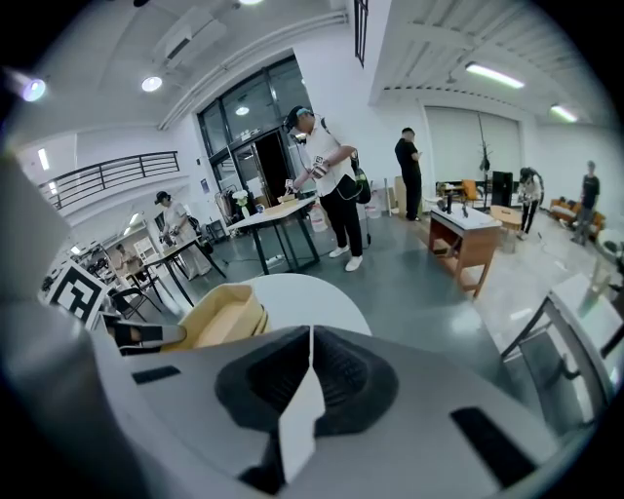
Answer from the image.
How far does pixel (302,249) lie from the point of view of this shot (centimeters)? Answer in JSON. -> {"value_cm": 226.3}
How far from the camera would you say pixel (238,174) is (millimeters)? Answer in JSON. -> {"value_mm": 3622}
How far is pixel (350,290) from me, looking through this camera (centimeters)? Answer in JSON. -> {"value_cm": 122.8}
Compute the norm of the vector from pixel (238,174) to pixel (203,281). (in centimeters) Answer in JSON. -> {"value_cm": 308.3}
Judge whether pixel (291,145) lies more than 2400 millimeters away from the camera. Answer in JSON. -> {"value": true}
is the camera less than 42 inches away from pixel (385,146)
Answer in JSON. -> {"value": false}
